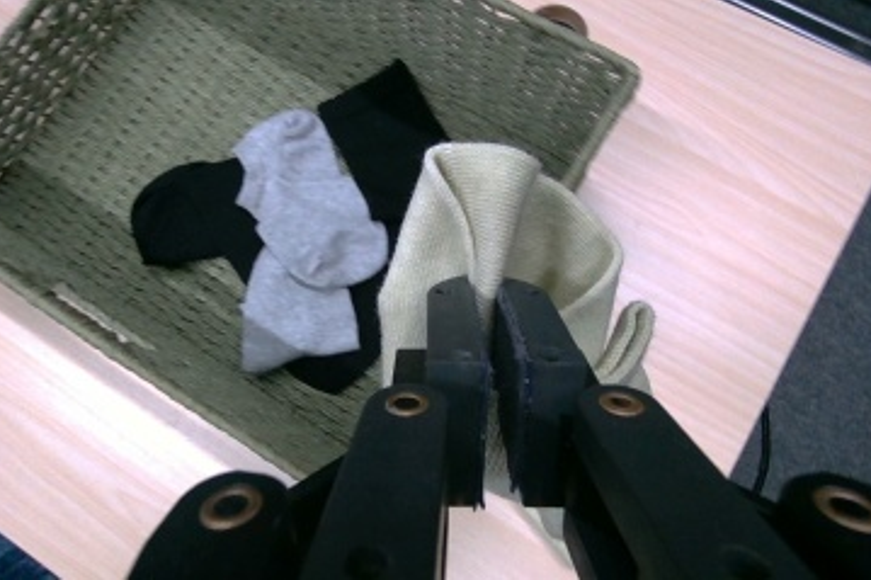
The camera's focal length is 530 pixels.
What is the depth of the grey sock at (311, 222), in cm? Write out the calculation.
True size ~ 17.6 cm
Opposite edges: (308, 109), (316, 354)
Size in the image = sqrt((316 - 308)**2 + (354 - 109)**2) = 245 px
Depth = focal length * true size / size in the image = 530 * 17.6 / 245 = 38.1 cm
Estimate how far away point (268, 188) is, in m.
0.363
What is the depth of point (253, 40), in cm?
41.1
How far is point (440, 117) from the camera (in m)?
0.389
